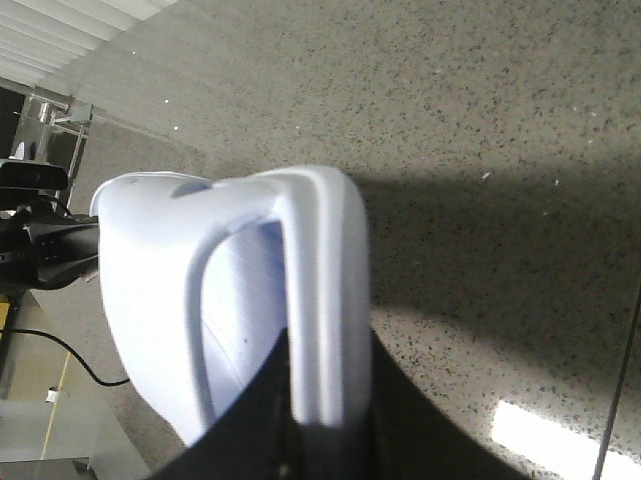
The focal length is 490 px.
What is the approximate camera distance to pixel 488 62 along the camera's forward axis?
0.325 meters

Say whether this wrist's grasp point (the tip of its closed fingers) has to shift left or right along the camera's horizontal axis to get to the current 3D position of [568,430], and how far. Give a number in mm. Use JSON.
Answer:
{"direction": "right", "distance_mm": 117}

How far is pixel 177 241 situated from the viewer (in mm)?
144

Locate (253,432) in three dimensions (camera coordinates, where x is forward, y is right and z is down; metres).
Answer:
(0.071, -0.009, 0.029)

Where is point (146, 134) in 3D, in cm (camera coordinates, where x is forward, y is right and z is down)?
(80.6, -27.8, -15.3)

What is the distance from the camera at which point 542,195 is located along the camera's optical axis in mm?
276

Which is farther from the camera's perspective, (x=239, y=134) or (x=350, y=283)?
(x=239, y=134)

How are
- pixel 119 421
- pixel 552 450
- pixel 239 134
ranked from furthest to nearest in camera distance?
pixel 119 421, pixel 239 134, pixel 552 450

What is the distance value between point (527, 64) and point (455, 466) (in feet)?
0.972

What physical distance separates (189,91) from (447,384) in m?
0.567

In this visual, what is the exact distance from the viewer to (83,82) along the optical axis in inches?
48.74

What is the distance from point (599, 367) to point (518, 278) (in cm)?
5.9

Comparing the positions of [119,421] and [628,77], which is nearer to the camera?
[628,77]

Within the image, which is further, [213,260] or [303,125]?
[303,125]

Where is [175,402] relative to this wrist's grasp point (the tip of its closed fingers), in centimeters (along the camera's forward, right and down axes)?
(4.4, -4.9, 2.4)

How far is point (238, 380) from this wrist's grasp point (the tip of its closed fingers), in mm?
69

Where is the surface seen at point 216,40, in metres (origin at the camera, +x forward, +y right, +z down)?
(0.676, -0.137, -0.257)

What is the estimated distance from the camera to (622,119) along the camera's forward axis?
0.254 metres

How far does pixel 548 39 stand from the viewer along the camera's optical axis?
11.66 inches

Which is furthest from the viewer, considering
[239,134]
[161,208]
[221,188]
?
[239,134]

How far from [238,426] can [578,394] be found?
21.9 centimetres

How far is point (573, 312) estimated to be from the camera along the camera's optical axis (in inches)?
9.79

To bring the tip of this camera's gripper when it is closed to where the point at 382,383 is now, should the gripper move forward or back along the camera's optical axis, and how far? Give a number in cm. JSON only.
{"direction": "back", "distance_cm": 3.0}

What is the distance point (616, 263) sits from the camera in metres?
0.239

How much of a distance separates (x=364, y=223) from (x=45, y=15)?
1.169 m

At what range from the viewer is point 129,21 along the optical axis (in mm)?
984

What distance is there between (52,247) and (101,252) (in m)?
0.214
